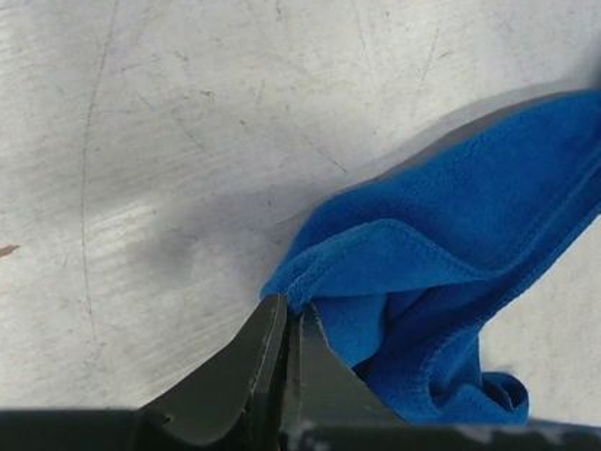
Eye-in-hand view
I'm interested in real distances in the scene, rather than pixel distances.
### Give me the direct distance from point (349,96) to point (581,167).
109 mm

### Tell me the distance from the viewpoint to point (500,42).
246 mm

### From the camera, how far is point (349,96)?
227 mm

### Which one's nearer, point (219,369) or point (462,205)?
point (219,369)

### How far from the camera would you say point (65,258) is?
205 mm

